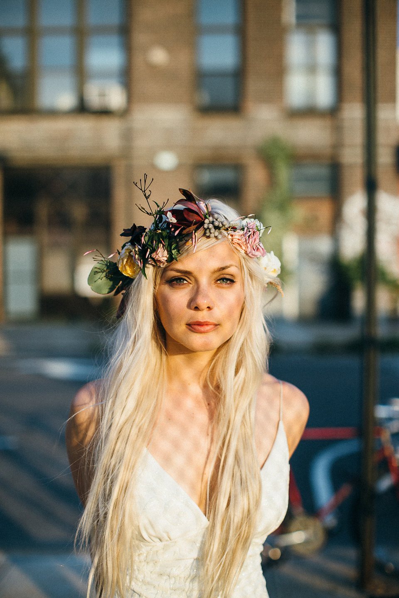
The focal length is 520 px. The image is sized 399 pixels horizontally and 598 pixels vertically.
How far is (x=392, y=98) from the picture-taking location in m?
14.9

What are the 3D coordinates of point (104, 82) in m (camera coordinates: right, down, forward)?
(-2.81, -6.40, 15.28)

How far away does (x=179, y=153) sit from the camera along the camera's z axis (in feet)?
49.7

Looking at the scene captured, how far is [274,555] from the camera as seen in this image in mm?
3375

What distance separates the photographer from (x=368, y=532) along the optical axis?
10.3 ft

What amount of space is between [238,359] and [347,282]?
13.9m

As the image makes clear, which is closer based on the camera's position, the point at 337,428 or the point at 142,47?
the point at 337,428

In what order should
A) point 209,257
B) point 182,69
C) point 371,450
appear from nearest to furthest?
point 209,257, point 371,450, point 182,69

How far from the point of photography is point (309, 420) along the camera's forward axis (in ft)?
20.9

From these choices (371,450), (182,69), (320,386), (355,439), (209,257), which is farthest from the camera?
(182,69)

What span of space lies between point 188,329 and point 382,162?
48.4 ft

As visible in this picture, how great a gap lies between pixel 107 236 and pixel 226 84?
567cm

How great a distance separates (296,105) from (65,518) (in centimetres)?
1393

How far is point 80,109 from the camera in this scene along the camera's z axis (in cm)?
1534

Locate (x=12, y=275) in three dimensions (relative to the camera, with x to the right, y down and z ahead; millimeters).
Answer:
(-5740, -720, 15906)

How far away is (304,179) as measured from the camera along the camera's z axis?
15297mm

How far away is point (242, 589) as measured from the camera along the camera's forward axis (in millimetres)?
1764

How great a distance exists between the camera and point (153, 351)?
1.82m

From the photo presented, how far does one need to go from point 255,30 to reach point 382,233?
22.7 feet

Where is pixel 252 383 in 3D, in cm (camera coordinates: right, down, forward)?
(19, 30, 185)

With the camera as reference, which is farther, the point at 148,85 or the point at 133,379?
the point at 148,85

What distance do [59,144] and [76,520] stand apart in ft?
43.6

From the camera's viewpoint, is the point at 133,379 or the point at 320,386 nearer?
the point at 133,379
